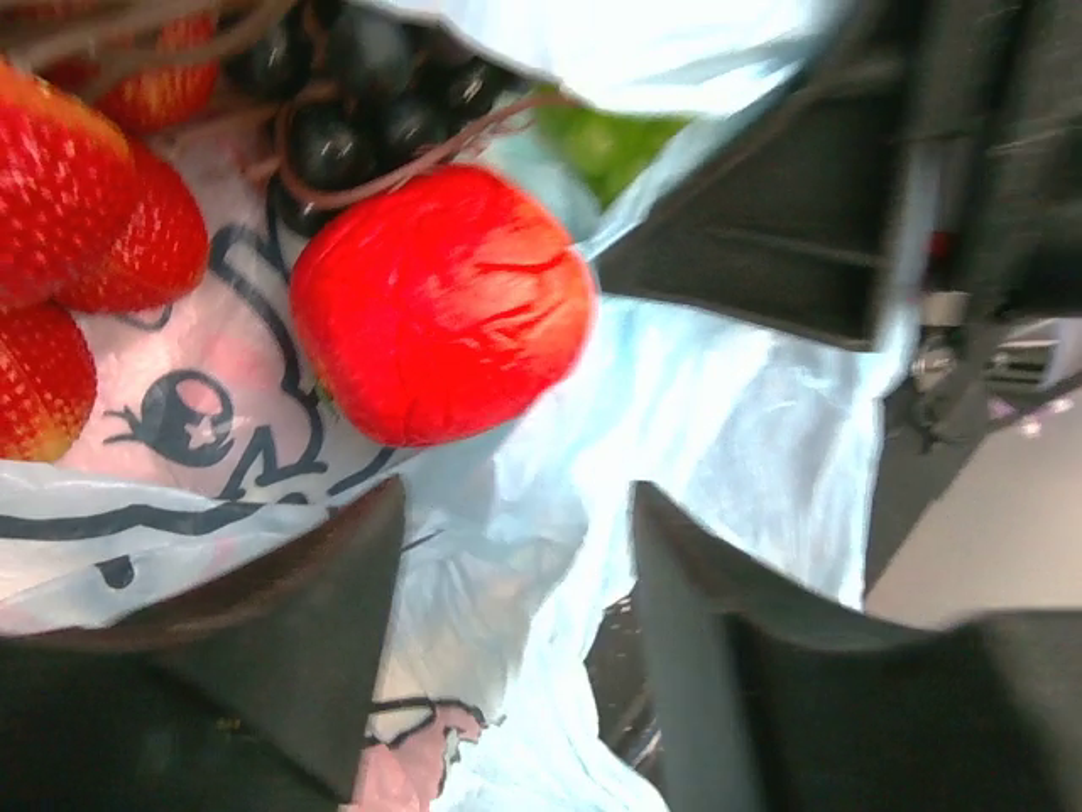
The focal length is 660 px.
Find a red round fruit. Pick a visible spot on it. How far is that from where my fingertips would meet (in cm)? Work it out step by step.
Where the fingertips would meet: pixel (517, 497), depth ≈ 14.9 cm
Red round fruit: pixel (440, 305), depth ≈ 14.1 cm
Ahead = object depth − fingertip depth = 14.1 − 14.9 = -0.8 cm
Right of the fingertips ≈ -1.6 cm
Down from the fingertips ≈ -4.2 cm
Total distance = √(ahead² + right² + down²) = √((-0.8)² + (-1.6)² + (-4.2)²) = 4.6 cm
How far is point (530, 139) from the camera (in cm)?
19.1
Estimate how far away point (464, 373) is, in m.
0.145
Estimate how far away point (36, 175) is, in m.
0.094
